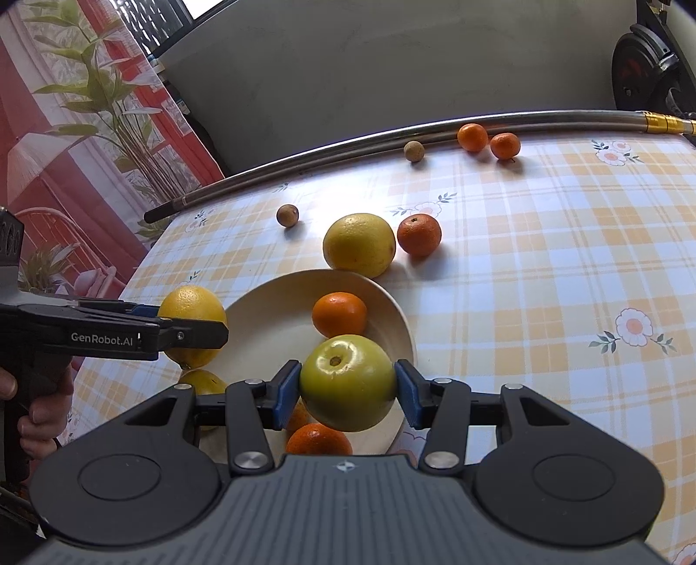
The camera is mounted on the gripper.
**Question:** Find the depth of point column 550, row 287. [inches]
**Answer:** Point column 550, row 287 has a depth from the camera of 8.0 in.

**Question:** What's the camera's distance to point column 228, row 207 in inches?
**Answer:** Relative to the camera, point column 228, row 207 sits at a depth of 20.1 in.

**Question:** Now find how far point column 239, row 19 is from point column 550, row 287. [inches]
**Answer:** Point column 550, row 287 and point column 239, row 19 are 62.0 in apart.

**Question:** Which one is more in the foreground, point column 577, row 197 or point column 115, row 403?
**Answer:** Comparing how far point column 577, row 197 and point column 115, row 403 are from the camera, the nearer is point column 577, row 197.

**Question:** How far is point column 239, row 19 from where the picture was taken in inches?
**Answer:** The depth of point column 239, row 19 is 40.3 in.

